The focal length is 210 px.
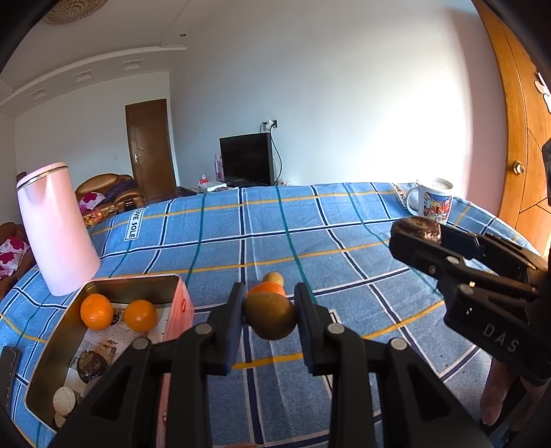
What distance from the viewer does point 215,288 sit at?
9.86 inches

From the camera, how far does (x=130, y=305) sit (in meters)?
0.182

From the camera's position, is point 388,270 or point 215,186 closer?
point 388,270

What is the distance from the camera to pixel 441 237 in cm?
11.7

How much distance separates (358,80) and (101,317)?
4.899ft

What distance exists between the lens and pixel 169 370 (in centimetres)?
6.3

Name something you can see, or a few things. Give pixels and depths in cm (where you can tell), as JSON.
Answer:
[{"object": "blue checked tabletop", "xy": [344, 241], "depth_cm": 33.5}, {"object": "brown kiwi", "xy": [272, 316], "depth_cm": 9.7}, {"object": "open tin", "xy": [45, 378]}]

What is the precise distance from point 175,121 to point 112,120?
4.378ft

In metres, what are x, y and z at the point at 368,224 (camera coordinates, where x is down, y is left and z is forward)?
(-0.022, -0.198, 0.387)

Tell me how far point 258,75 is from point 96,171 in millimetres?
3384

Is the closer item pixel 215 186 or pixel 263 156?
pixel 263 156

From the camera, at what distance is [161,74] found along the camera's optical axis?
2.949 metres

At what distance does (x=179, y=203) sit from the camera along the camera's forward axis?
16.14 inches

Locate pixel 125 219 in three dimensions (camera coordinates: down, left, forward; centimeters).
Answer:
(-3.5, 31.6, 38.4)

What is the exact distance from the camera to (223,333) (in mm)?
77

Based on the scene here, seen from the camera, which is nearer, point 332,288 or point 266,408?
point 266,408

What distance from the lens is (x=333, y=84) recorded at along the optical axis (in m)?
1.074

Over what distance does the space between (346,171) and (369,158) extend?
0.195 m
